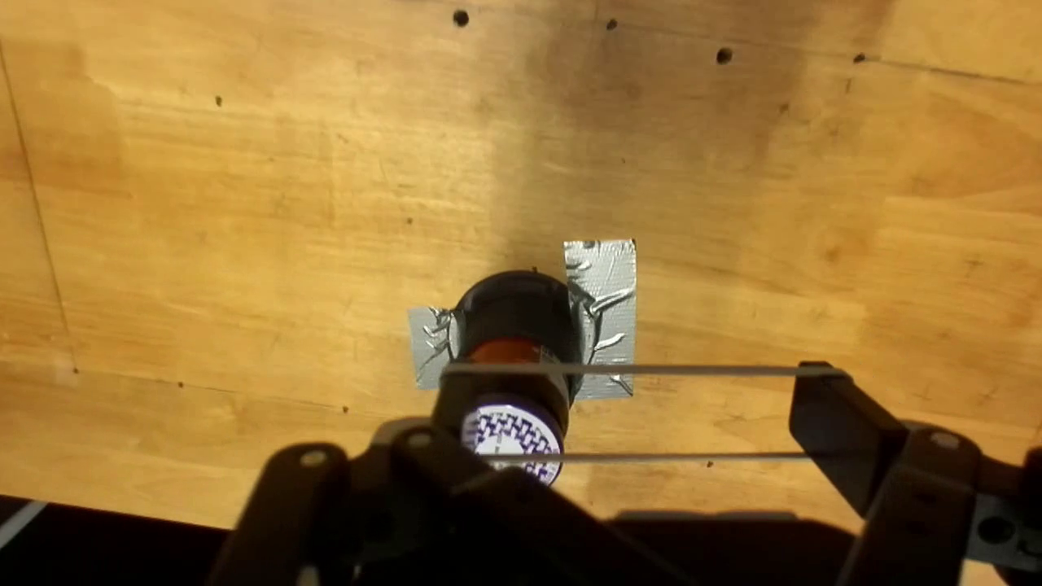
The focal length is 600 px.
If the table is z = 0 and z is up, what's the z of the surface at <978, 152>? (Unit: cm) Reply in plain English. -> Its height is 0 centimetres.
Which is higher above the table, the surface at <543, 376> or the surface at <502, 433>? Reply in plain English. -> The surface at <502, 433> is higher.
